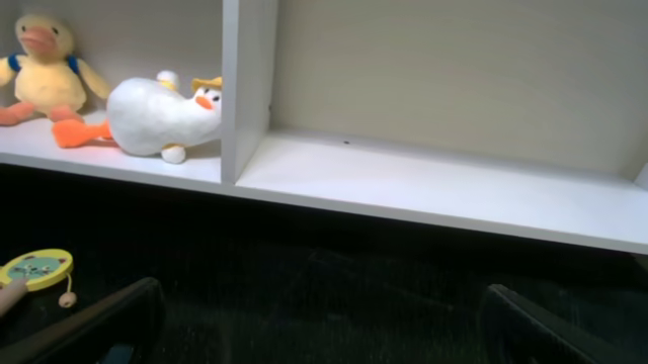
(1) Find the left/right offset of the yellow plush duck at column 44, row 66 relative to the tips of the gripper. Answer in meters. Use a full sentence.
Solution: With respect to the gripper tips, the lateral displacement of the yellow plush duck at column 44, row 66 is 0.316 meters left.
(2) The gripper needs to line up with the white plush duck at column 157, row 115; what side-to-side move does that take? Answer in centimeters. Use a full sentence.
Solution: Lining my fingers up with the white plush duck at column 157, row 115 takes a sideways move of 16.0 centimeters left.
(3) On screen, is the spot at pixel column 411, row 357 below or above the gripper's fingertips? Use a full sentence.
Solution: The spot at pixel column 411, row 357 appears below the gripper's fingertips in the photo.
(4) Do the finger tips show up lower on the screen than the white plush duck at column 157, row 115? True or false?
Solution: True.
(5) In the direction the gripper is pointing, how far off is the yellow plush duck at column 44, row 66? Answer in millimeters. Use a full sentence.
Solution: The approach-axis offset between the TCP and the yellow plush duck at column 44, row 66 is 307 millimeters.
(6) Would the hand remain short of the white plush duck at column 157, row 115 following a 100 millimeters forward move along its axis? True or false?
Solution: true
